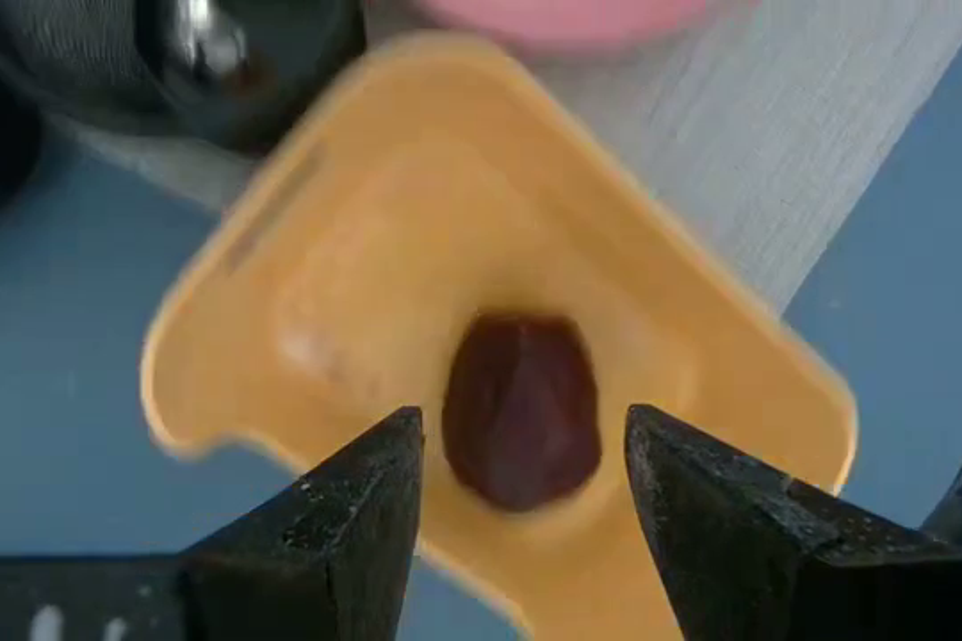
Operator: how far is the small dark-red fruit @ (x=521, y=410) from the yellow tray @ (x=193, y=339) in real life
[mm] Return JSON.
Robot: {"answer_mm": 105}
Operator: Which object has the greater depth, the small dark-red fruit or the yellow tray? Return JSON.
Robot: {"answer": "small dark-red fruit"}
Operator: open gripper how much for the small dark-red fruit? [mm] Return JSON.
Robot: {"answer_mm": 56}
